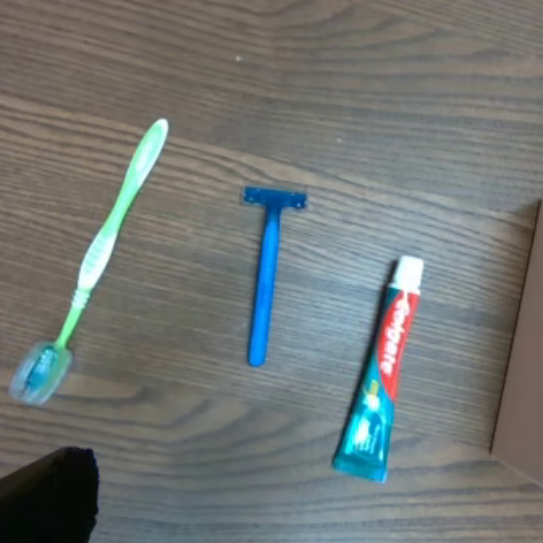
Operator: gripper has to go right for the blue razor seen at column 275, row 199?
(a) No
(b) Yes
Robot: a
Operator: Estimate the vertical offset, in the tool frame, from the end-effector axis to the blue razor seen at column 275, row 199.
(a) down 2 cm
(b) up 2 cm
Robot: a
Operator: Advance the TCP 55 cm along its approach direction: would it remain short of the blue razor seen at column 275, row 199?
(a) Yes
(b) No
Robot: b
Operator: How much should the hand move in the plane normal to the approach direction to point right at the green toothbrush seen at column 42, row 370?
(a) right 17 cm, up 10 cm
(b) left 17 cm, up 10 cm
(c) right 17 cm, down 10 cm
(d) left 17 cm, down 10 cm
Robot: d
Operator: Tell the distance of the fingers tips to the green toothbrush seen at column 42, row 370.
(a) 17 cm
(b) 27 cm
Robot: b
